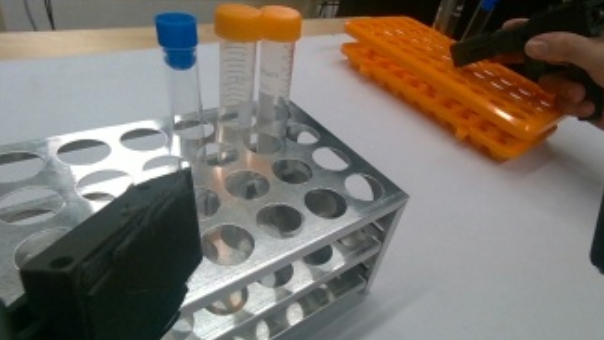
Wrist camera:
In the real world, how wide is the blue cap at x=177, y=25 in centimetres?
1.4 centimeters
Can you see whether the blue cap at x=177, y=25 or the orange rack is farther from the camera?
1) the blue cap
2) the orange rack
2
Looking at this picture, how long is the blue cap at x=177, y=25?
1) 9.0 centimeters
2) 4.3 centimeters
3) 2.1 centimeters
3
